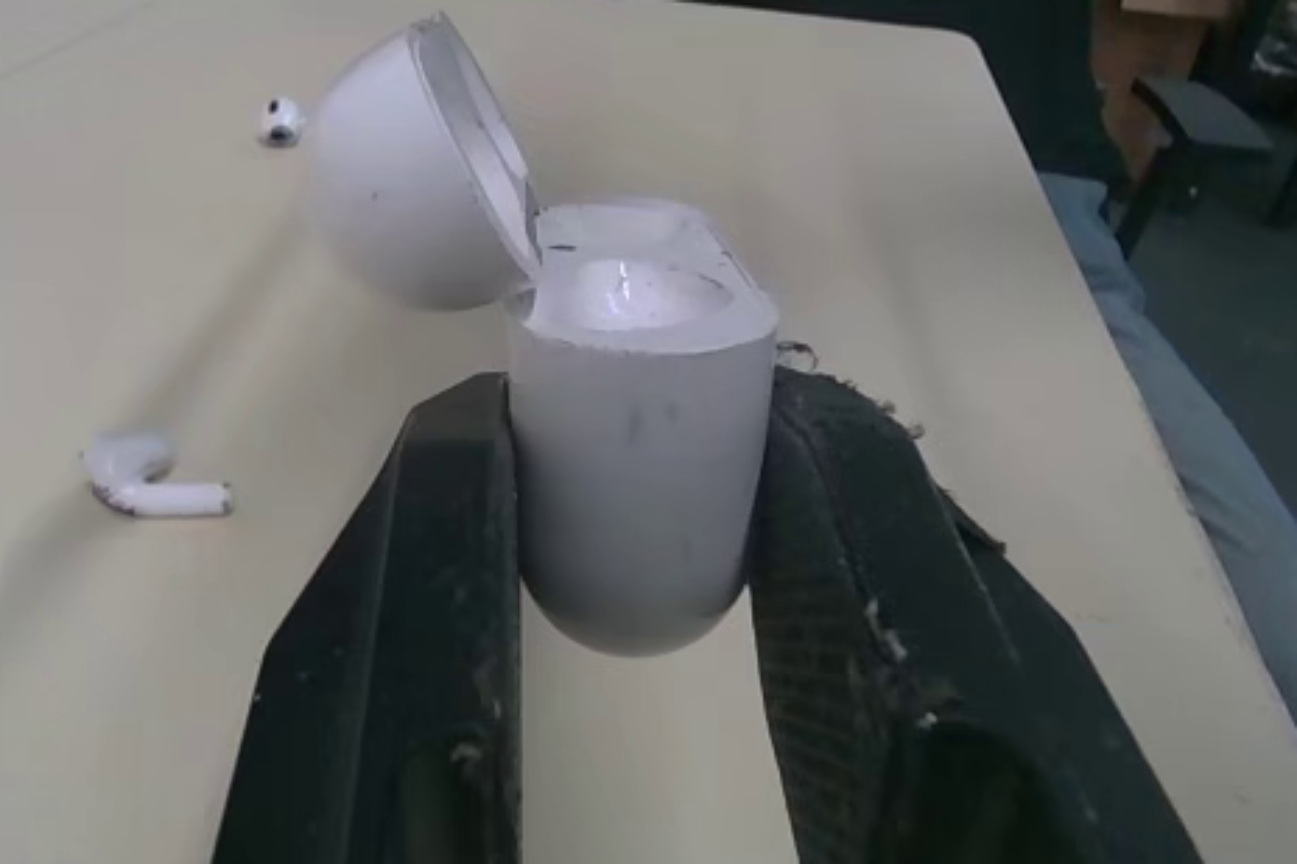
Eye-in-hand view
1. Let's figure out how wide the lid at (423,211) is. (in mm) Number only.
17
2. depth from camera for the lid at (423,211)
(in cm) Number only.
8.1
